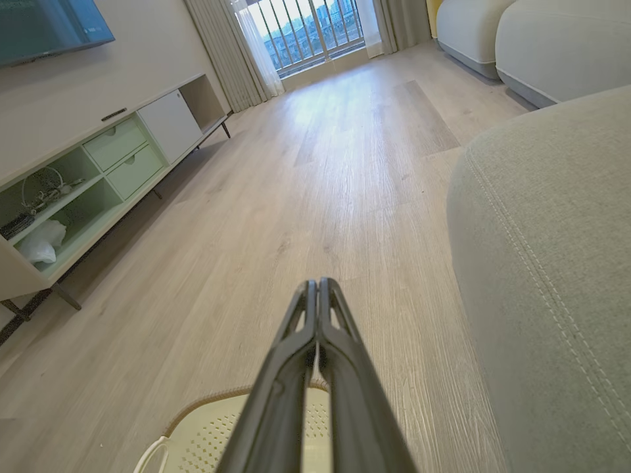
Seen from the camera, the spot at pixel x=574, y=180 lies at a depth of 11.1 in.
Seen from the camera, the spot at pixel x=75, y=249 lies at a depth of 49.1 in.
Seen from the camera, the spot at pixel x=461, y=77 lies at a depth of 71.8 in.
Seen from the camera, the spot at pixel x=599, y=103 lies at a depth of 14.5 in.
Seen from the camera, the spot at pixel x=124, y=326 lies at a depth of 40.7 in.
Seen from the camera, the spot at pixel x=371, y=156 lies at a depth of 54.9 in.
